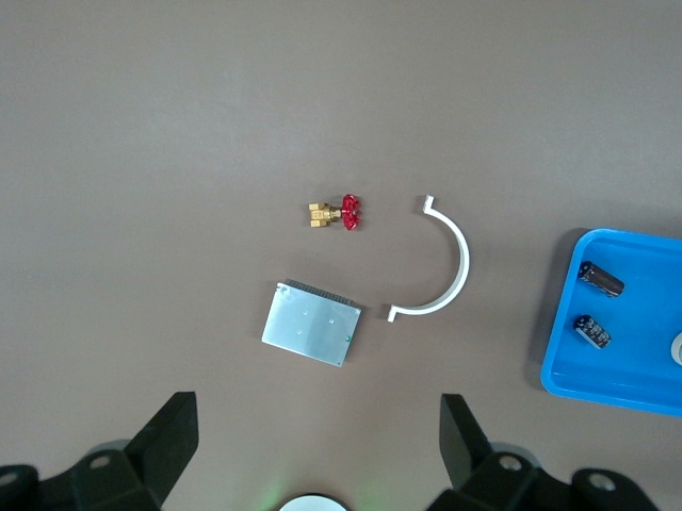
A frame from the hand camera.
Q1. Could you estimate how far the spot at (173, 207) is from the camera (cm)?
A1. 64.2 cm

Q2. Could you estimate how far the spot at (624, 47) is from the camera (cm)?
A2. 56.8 cm

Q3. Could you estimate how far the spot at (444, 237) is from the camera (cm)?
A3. 62.8 cm

